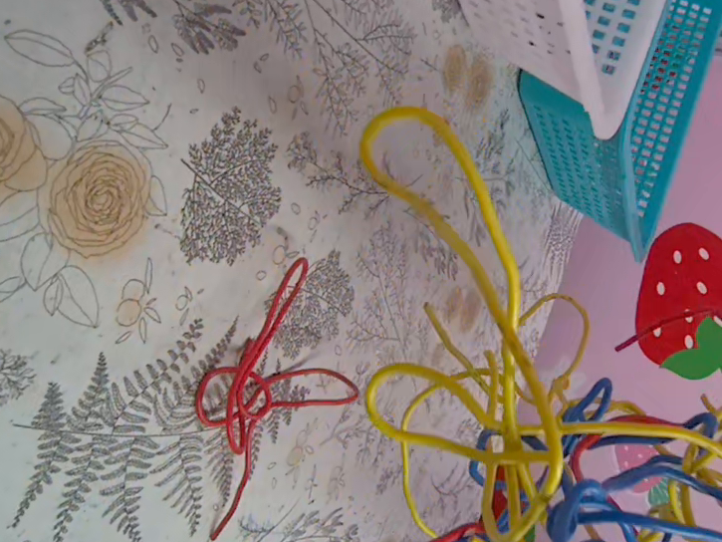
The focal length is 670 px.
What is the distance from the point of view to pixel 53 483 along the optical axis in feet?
0.906

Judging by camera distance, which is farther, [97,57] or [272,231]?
[272,231]

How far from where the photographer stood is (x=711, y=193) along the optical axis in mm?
783

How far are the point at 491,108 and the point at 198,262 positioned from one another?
0.273m

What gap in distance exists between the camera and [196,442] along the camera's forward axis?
332 millimetres

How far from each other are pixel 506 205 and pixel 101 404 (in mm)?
377

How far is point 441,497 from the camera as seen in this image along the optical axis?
62.2 cm

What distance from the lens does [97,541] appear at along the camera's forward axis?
11.81 inches

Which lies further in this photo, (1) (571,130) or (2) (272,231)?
(1) (571,130)

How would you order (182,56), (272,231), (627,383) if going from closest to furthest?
1. (182,56)
2. (272,231)
3. (627,383)

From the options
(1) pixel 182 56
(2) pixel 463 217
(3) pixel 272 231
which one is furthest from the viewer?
(2) pixel 463 217

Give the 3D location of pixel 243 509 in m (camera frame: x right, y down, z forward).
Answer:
(-0.057, 0.118, 0.376)

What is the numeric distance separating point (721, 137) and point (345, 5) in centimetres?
66.9

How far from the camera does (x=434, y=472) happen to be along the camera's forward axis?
23.34 inches

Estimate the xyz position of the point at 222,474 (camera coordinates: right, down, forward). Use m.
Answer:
(-0.063, 0.094, 0.353)

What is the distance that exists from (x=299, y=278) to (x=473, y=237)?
20.9 cm

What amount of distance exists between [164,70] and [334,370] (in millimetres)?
198

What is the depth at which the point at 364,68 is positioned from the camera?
0.358 meters

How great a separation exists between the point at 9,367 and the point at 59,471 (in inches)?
1.89

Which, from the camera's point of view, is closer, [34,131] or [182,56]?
[34,131]

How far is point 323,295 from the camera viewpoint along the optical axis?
38.1 cm

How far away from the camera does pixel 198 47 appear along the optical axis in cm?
27.4

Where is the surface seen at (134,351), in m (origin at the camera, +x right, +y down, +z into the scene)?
(-0.084, 0.030, 0.290)
